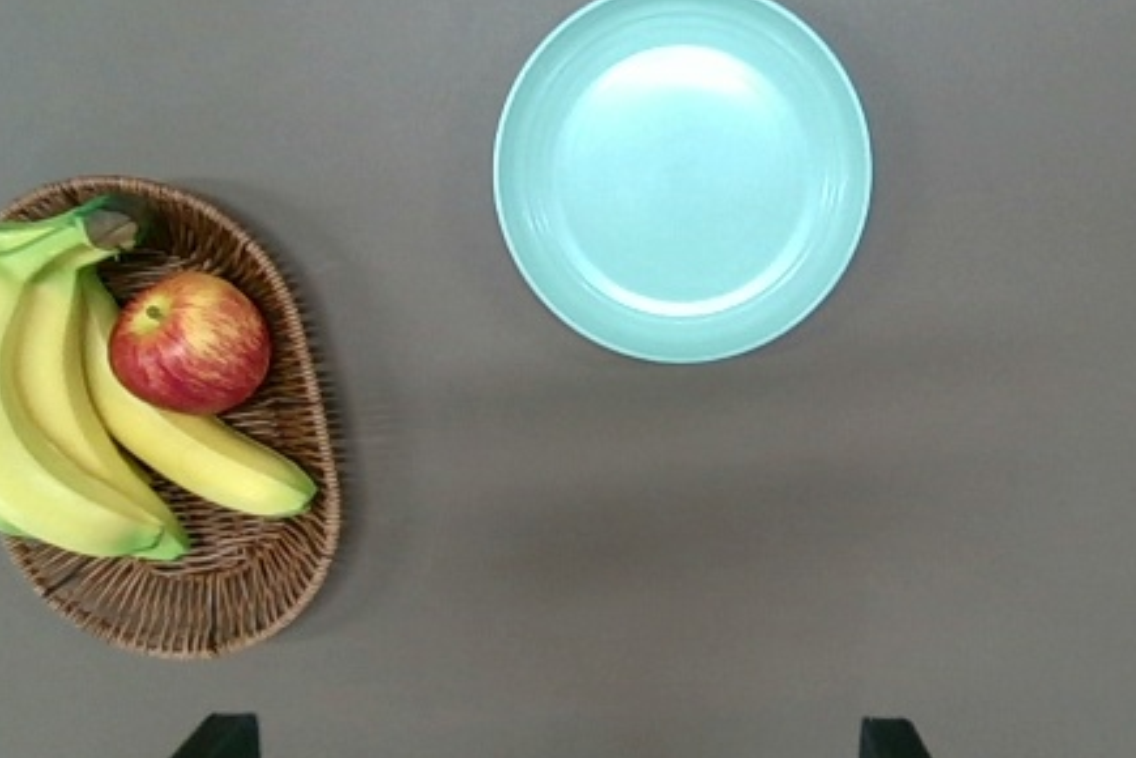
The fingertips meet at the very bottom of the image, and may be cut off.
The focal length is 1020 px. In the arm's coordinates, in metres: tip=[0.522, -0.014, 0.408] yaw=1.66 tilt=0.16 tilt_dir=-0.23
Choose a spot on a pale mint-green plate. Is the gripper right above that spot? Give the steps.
Pale mint-green plate: pixel (685, 168)
Where the gripper would land: (643, 295)
Error right in the image ≈ 0.024 m
Error up in the image ≈ 0.068 m
Image right, in the arm's axes = (cos(yaw), sin(yaw)) = (cos(1.66), sin(1.66)) = (-0.089, 0.996)
Image up, in the arm's axes = (-sin(yaw), cos(yaw)) = (-0.996, -0.089)
Move = error right · image right + error up · image up = 0.024 · (-0.089, 0.996) + 0.068 · (-0.996, -0.089) = (-0.070, 0.018) m
New position = tip + move = (0.522, -0.014) + (-0.070, 0.018) = (0.452, 0.004) m
Distance to move = √((-0.070)² + 0.018²) = 0.072 m
Lined up (within 0.02 m)? 0.072 ≥ 0.02, so no
